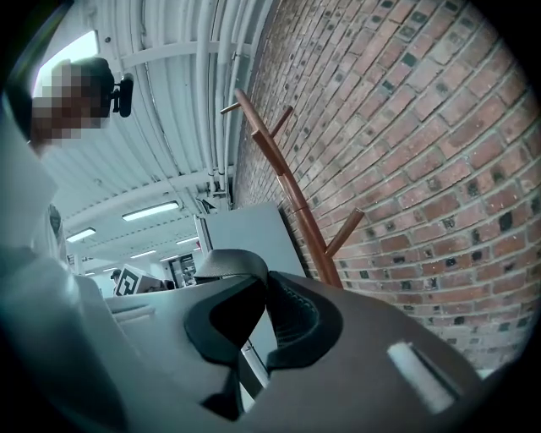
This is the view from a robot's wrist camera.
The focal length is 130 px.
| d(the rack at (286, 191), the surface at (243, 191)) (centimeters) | 177.5 |
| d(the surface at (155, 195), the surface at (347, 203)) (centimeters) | 316.0 |
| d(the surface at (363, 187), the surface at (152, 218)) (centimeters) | 444.3 |
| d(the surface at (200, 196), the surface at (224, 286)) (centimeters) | 315.1 |
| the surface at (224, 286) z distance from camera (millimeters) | 77 |
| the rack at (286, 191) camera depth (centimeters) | 23.1 |
